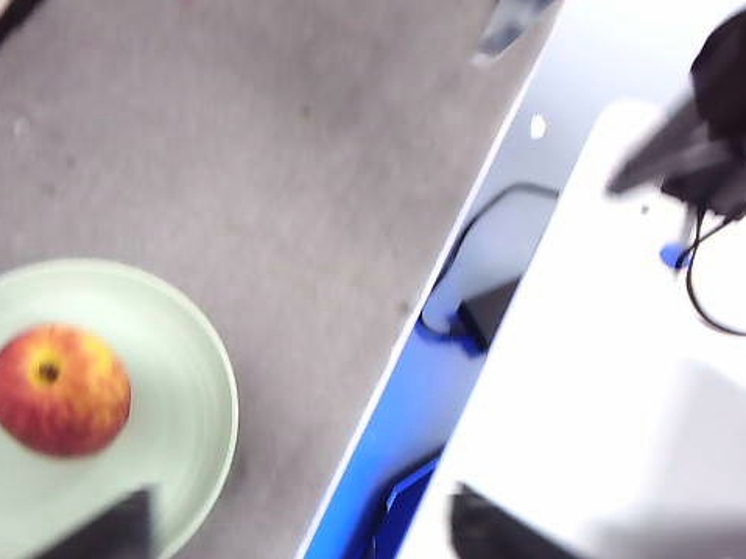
Relative to the apple at 58,388, is a rightward gripper move in the camera view a move away from or toward it?
(A) away from
(B) toward
=> A
If you were moving the apple at 58,388 instead, would you move it right or left, as the camera sees it, to put it dead centre?
(A) right
(B) left
=> A
